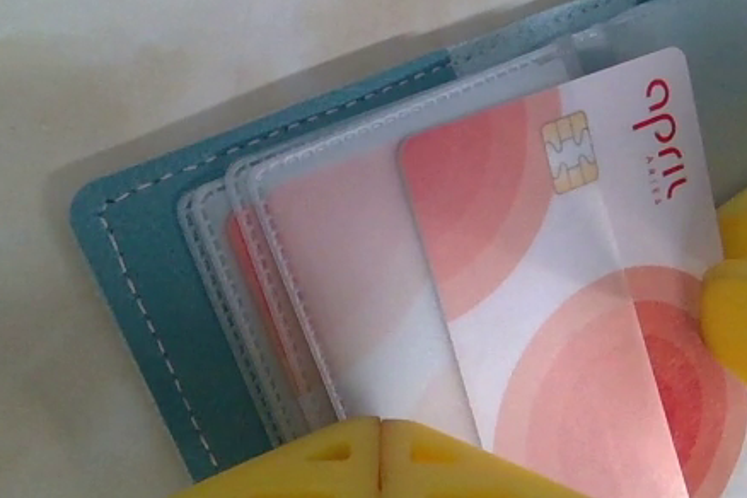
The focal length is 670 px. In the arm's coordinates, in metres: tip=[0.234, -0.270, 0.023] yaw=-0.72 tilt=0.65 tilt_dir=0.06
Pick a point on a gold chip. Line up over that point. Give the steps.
Gold chip: at (570, 152)
Where the gripper would land: (345, 431)
Error right in the image ≈ 0.030 m
Error up in the image ≈ 0.043 m
Image right, in the arm's axes = (cos(yaw), sin(yaw)) = (cos(-0.72), sin(-0.72)) = (0.752, -0.659)
Image up, in the arm's axes = (-sin(yaw), cos(yaw)) = (0.659, 0.752)
Move = error right * image right + error up * image up = 0.030 * (0.752, -0.659) + 0.043 * (0.659, 0.752) = (0.051, 0.013) m
New position = tip + move = (0.234, -0.270) + (0.051, 0.013) = (0.285, -0.257) m
Length of the move = sqrt(0.051^2 + 0.013^2) = 0.053 m
Lined up before the move (within 0.02 m)? 0.053 >= 0.02, so no
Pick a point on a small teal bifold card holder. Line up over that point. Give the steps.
Small teal bifold card holder: at (132, 290)
Where the gripper would land: (345, 431)
Error right in the image ≈ -0.031 m
Error up in the image ≈ 0.023 m
Image right, in the arm's axes = (cos(yaw), sin(yaw)) = (cos(-0.72), sin(-0.72)) = (0.752, -0.659)
Image up, in the arm's axes = (-sin(yaw), cos(yaw)) = (0.659, 0.752)
Move = error right * image right + error up * image up = -0.031 * (0.752, -0.659) + 0.023 * (0.659, 0.752) = (-0.008, 0.038) m
New position = tip + move = (0.234, -0.270) + (-0.008, 0.038) = (0.226, -0.232) m
Length of the move = sqrt((-0.008)^2 + 0.038^2) = 0.039 m
Lined up before the move (within 0.02 m)? 0.039 >= 0.02, so no
